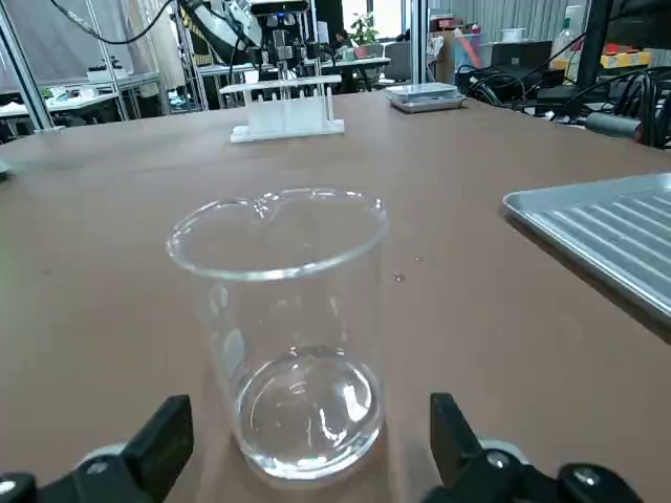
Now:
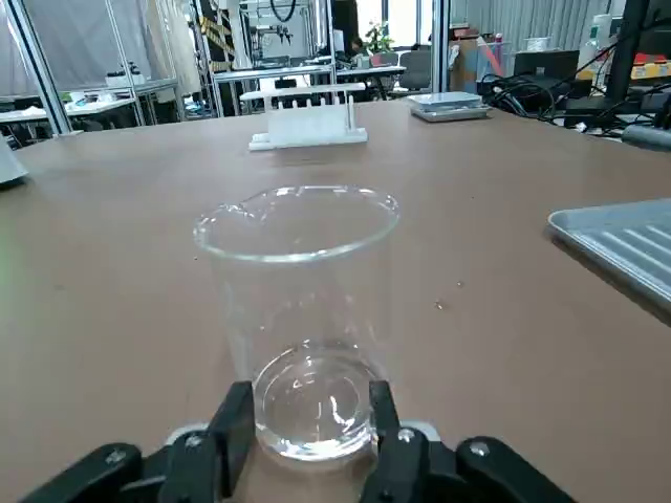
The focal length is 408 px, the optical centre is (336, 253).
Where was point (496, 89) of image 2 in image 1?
[472, 80]
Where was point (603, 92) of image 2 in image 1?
[573, 82]
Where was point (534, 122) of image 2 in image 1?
[506, 111]
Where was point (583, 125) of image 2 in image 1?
[551, 113]
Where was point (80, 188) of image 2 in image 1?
[65, 182]
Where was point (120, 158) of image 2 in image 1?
[104, 153]
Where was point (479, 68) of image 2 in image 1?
[457, 59]
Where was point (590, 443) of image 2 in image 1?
[513, 383]
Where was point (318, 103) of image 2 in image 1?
[298, 95]
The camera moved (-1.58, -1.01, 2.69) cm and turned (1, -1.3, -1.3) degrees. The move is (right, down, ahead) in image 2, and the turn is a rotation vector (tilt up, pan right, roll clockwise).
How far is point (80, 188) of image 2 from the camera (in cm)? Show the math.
In image 1: (65, 182)
Lens distortion: small
Without the rotation = (65, 182) rotated by (-1, 1.3, 1.3) degrees = (80, 184)
Shift in y = 184 − 188 = -4 px, too small to triangulate
Depth ≈ 61.9 cm
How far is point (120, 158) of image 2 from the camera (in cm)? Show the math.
In image 1: (104, 153)
Lens distortion: small
Without the rotation = (104, 153) rotated by (-1, 1.3, 1.3) degrees = (119, 157)
Shift in x = 119 − 120 = -1 px, too small to triangulate
Depth ≈ 80.1 cm
